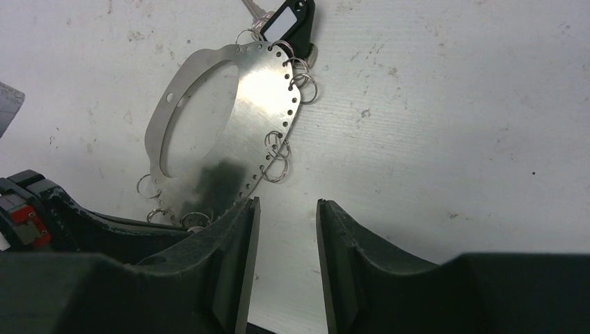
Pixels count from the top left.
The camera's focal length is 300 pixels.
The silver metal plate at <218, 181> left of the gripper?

Yes.

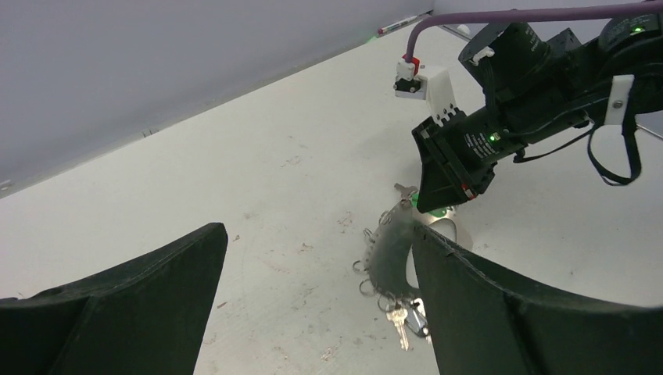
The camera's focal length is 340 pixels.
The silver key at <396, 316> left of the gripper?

No.

